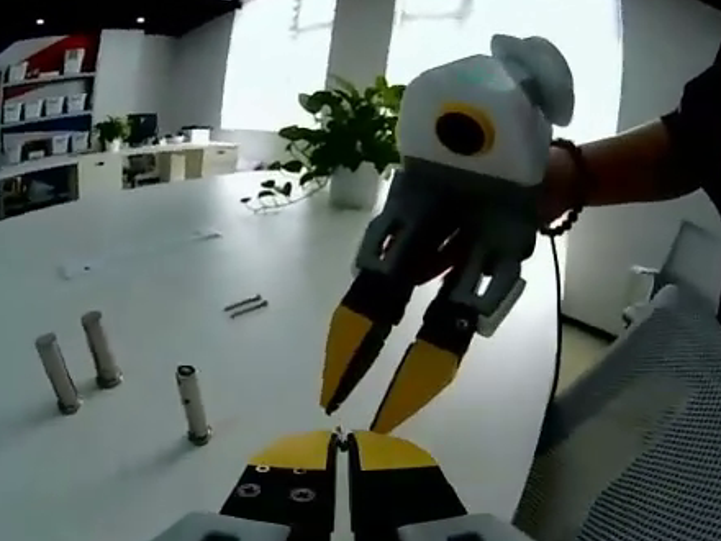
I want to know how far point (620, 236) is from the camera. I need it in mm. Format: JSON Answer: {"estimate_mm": 1736}
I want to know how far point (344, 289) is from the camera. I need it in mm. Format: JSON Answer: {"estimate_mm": 464}
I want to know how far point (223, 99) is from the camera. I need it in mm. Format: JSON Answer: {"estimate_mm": 3859}
